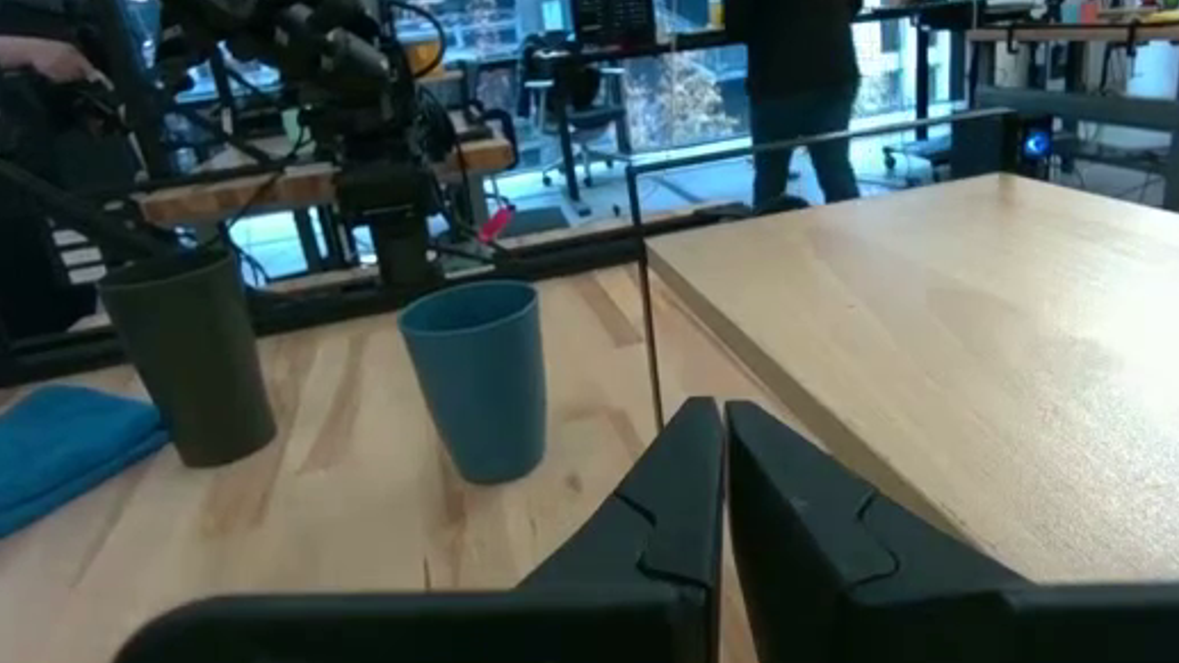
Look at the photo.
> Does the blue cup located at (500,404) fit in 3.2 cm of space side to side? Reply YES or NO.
NO
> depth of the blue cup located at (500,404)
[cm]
40.7 cm
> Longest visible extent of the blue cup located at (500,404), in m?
0.117 m
